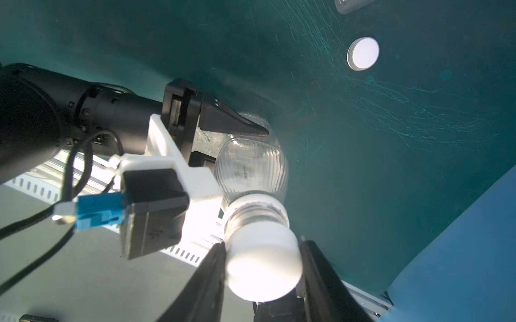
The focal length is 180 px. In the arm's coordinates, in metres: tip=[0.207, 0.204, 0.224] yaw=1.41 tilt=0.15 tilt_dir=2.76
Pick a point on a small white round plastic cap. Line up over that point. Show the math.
Small white round plastic cap: pixel (264, 267)
Spot straight below the gripper: (258, 139)
Gap right in the picture ≈ -0.003 m
Gap up in the picture ≈ 0.004 m
Picture right, in the arm's axes = (cos(yaw), sin(yaw)) = (cos(1.41), sin(1.41)) = (0.160, 0.987)
Picture up, in the arm's axes = (-sin(yaw), cos(yaw)) = (-0.987, 0.160)
Move = gap right × picture right + gap up × picture up = -0.003 × (0.160, 0.987) + 0.004 × (-0.987, 0.160) = (-0.004, -0.002) m
Goal = tip + move = (0.207, 0.204) + (-0.004, -0.002) = (0.203, 0.202) m
Distance to move = √((-0.004)² + (-0.002)²) = 0.004 m
Lined up to begin with (within 0.02 m)? 0.004 < 0.02, so yes
